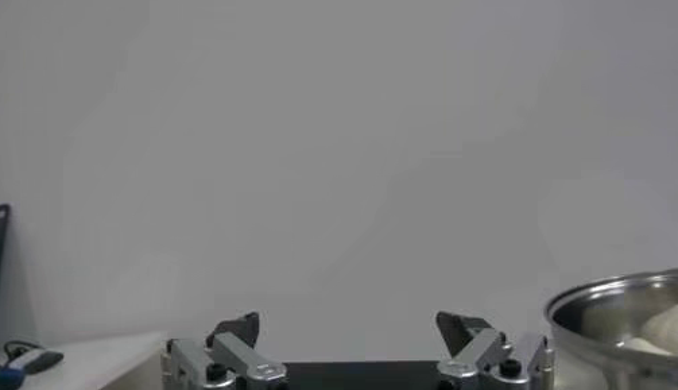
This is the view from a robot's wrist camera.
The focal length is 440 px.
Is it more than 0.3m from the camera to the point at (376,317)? Yes.
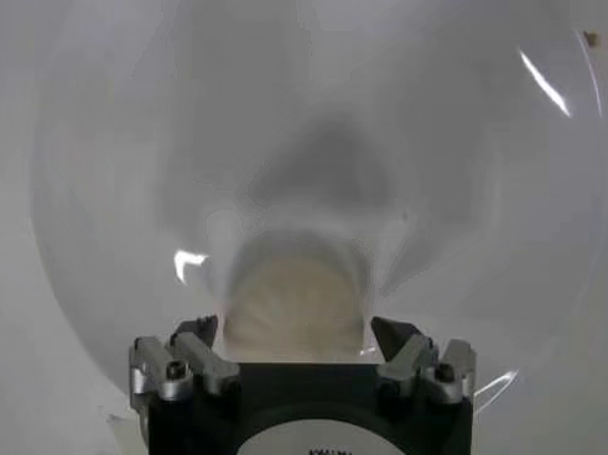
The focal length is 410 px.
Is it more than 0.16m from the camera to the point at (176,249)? Yes.
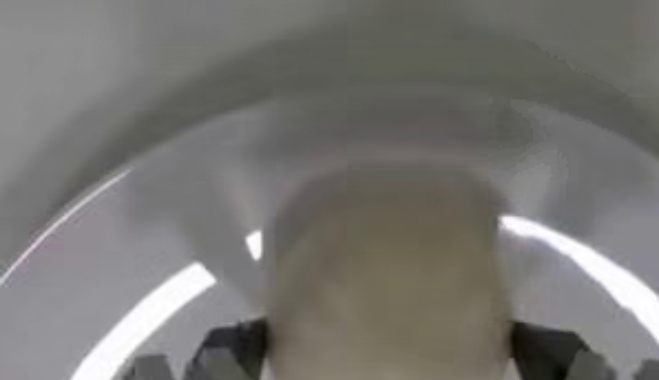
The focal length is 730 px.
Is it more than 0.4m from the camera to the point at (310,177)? No.
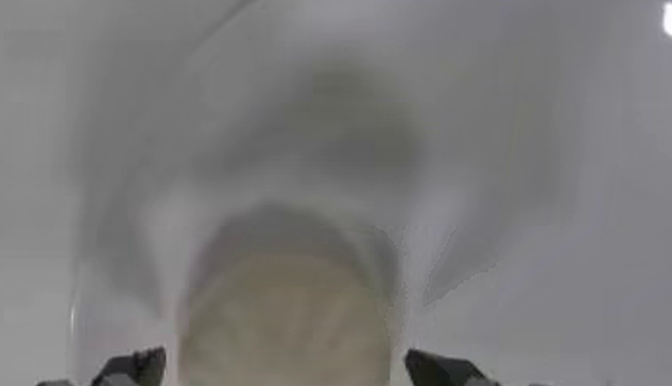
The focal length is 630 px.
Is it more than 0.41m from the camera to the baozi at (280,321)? No.
